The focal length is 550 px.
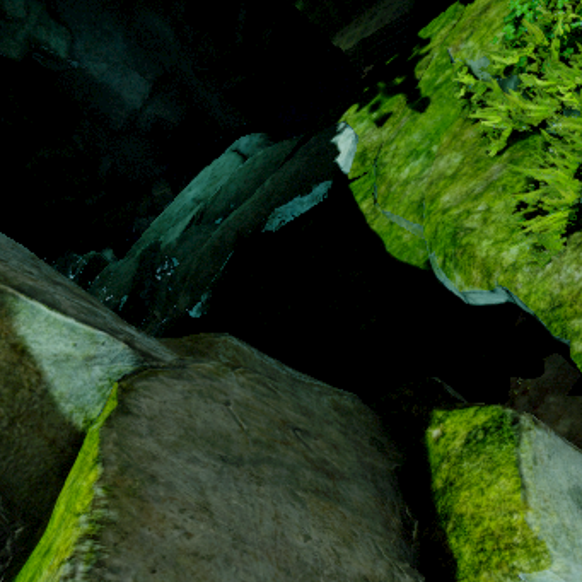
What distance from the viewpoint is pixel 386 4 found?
32.8 meters

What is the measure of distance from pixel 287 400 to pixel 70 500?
5.44ft

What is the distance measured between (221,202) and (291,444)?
446 inches

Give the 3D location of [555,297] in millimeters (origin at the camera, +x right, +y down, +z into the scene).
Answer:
(2000, 72, 4318)

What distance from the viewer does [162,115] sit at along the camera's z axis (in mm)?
23827

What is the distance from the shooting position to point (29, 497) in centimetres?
205

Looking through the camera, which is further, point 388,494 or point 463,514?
point 388,494

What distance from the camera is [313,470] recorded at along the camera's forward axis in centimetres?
257

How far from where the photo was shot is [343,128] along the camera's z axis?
10108mm

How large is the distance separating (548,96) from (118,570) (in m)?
5.16

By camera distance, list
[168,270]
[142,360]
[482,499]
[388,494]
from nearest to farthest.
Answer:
1. [482,499]
2. [142,360]
3. [388,494]
4. [168,270]

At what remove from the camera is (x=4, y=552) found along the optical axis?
176cm

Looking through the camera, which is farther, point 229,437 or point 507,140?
point 507,140

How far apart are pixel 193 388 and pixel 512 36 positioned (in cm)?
501

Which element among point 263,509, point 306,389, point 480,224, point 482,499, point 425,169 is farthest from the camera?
point 425,169

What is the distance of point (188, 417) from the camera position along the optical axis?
2.31m

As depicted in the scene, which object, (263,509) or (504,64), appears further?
(504,64)

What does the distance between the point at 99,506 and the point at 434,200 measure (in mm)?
5317

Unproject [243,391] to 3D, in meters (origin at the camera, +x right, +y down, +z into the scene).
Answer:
(-0.27, 0.55, 2.89)

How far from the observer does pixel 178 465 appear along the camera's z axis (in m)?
1.93

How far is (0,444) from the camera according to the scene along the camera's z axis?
2.12 meters

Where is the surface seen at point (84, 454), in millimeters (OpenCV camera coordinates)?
(-738, 586, 1859)

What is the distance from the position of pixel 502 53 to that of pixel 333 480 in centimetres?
490
